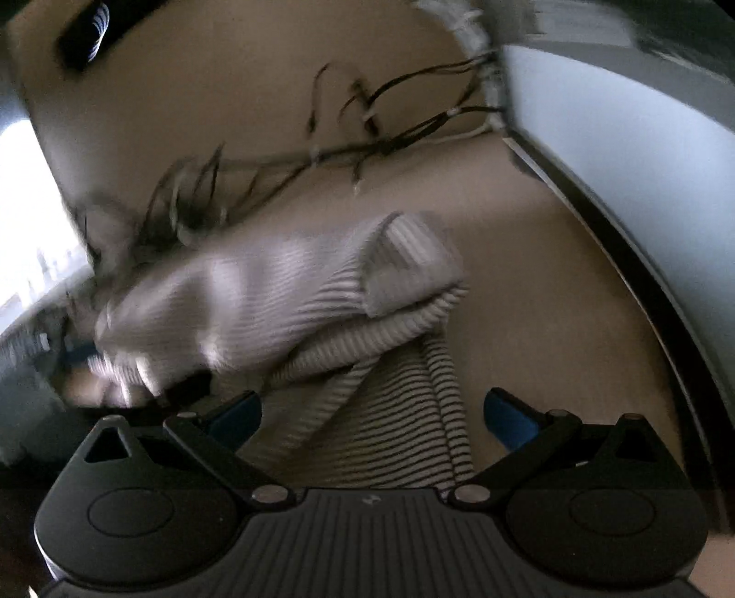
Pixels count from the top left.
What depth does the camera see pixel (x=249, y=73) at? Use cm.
28.9 cm.
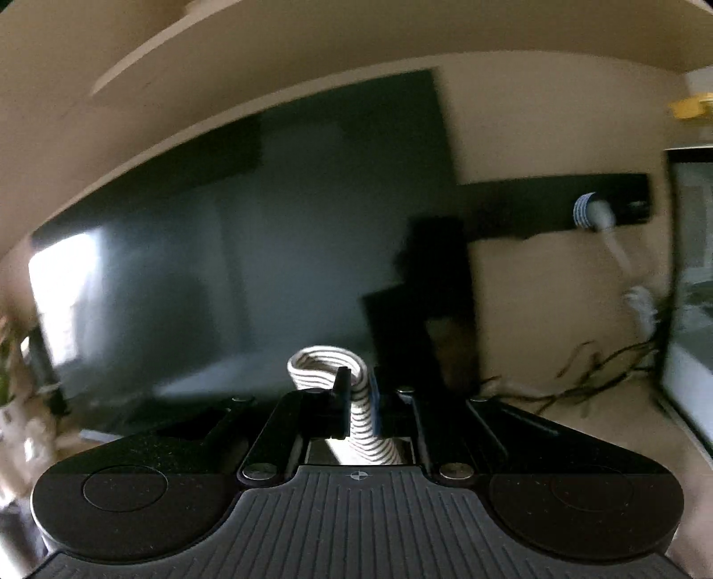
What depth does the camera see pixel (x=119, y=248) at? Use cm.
36.6 cm.
